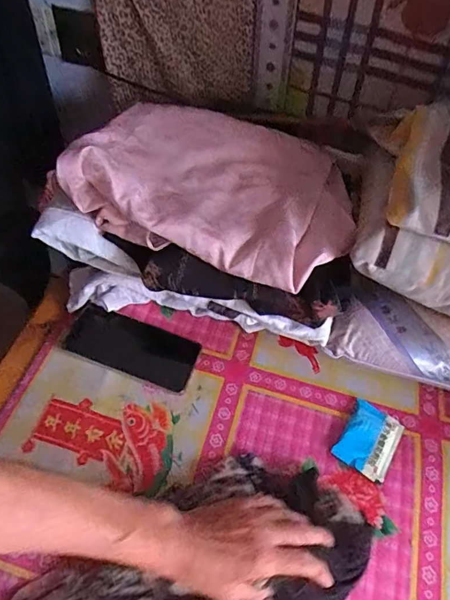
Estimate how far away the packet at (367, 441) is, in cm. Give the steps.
Edge pixels: (383, 412), (354, 470)
Real size: about 7.8 cm
Apparent size = sqrt((383 - 354)^2 + (470 - 412)^2) = 65 px
Focal length: about 440 px
Depth = focal length * real size / apparent size = 440 * 7.8 / 65 = 52.8 cm
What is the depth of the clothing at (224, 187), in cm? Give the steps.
Edge pixels: (65, 149), (353, 240)
Real size: about 38.2 cm
Apparent size = sqrt((353 - 65)^2 + (240 - 149)^2) = 302 px
Depth = focal length * real size / apparent size = 440 * 38.2 / 302 = 55.7 cm
